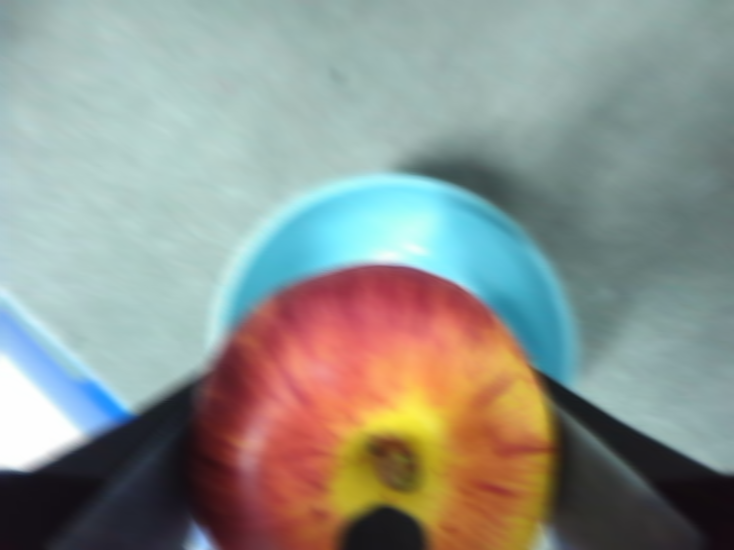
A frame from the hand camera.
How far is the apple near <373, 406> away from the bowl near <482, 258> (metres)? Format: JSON {"answer_m": 0.125}
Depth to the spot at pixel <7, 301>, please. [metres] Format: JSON {"answer_m": 0.254}
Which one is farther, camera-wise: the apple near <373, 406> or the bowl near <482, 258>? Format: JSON {"answer": "bowl"}
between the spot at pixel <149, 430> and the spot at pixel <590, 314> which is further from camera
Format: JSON {"answer": "spot at pixel <590, 314>"}
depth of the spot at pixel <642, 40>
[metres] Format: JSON {"answer_m": 0.204}
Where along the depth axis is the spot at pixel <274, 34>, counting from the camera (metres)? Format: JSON {"answer_m": 0.222}
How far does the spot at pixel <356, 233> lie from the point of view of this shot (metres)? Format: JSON {"answer_m": 0.204}
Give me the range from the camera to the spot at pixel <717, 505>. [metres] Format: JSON {"answer_m": 0.064}
